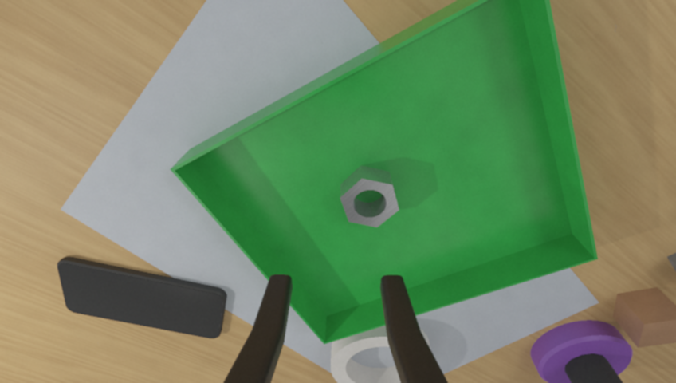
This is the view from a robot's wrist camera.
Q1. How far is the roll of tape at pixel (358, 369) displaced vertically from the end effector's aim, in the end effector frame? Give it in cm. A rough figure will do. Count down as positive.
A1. +26

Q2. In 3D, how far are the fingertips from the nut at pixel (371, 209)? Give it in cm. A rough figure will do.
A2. 12

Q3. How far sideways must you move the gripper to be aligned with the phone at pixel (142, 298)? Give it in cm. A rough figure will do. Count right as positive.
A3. -19

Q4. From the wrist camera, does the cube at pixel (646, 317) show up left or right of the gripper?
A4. right

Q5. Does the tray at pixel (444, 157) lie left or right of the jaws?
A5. right

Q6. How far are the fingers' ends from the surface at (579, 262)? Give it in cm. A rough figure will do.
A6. 22

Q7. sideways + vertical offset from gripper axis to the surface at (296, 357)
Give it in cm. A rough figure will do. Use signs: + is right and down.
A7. (-5, +26)

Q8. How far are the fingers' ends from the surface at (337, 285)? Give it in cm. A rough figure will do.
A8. 18

